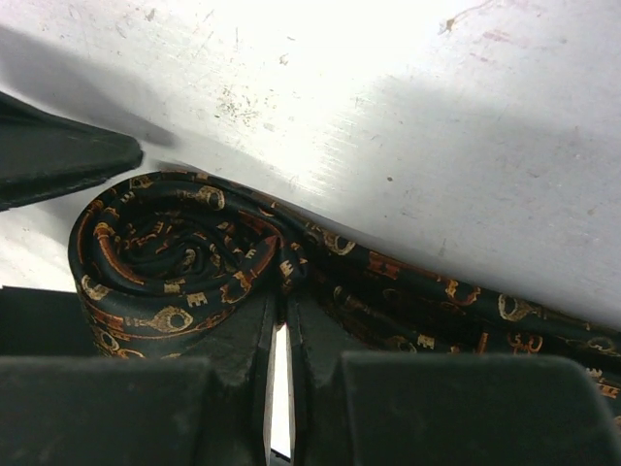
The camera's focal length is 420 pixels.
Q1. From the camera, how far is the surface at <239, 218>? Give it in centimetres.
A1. about 12.8 centimetres

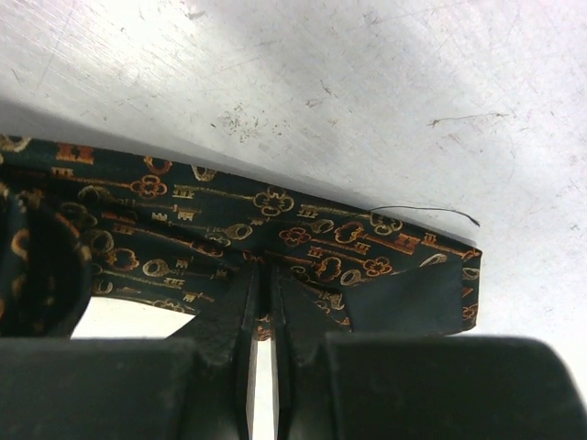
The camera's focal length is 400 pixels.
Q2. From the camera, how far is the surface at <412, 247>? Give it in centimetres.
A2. about 14.6 centimetres

